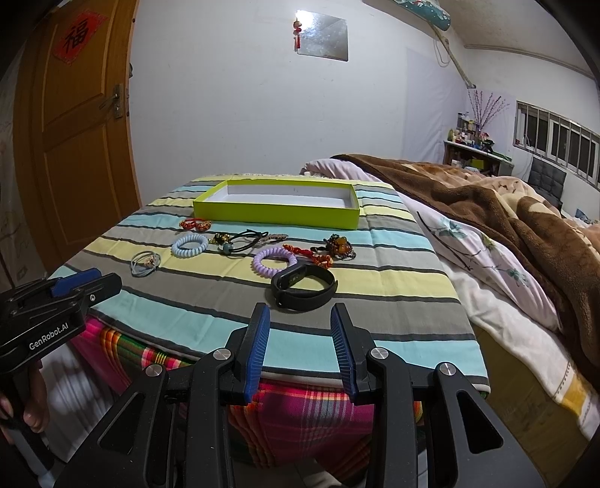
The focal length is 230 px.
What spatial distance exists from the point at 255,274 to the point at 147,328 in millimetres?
131

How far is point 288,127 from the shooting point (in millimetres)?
1388

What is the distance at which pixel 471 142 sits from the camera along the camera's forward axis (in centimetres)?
178.7

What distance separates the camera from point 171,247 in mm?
292

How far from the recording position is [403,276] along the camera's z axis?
0.251 meters

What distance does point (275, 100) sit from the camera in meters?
1.261

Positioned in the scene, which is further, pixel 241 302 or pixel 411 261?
pixel 411 261

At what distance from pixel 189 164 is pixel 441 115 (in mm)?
2381

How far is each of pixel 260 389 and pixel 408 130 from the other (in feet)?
7.271

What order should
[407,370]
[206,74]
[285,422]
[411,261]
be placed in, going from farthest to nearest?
[206,74]
[411,261]
[285,422]
[407,370]

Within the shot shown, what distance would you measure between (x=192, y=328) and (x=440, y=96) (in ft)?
8.771

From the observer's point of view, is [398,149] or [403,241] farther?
[398,149]

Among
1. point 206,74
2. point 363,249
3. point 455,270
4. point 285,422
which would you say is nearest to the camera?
point 285,422

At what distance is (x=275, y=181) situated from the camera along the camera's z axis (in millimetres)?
482

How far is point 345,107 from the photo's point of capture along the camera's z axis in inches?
56.26

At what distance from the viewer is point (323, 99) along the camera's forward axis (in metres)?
1.354

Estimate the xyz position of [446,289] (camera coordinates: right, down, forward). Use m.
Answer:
(0.172, 0.044, 0.226)

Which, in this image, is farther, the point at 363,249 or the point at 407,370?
the point at 363,249

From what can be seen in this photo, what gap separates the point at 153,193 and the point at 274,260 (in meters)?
1.432

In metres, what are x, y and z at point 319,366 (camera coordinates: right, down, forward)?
(0.015, 0.084, 0.155)

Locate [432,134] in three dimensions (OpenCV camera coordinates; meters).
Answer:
(1.352, -1.183, 1.818)

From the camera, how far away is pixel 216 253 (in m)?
0.292

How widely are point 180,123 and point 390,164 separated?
1.221 meters
